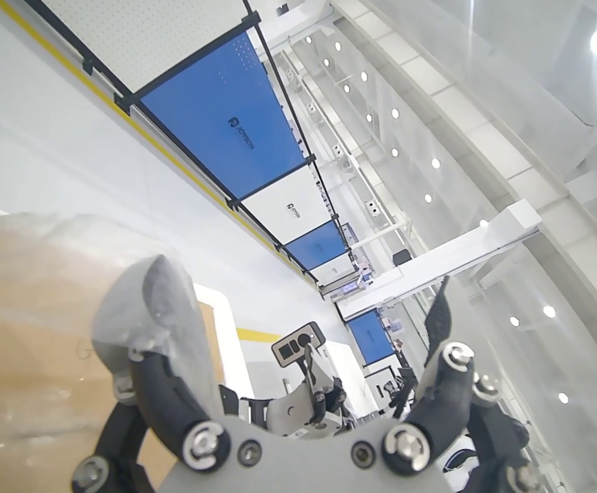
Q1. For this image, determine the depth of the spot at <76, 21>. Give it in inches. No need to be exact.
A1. 61in.

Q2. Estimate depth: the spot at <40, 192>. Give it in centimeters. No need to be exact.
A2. 106cm.

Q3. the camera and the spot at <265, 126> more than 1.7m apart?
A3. Yes.

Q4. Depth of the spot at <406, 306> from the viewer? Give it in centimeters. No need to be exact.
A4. 614cm.

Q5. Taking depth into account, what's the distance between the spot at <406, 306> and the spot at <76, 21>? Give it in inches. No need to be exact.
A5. 259in.

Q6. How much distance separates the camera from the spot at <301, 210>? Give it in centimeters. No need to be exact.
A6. 373cm.

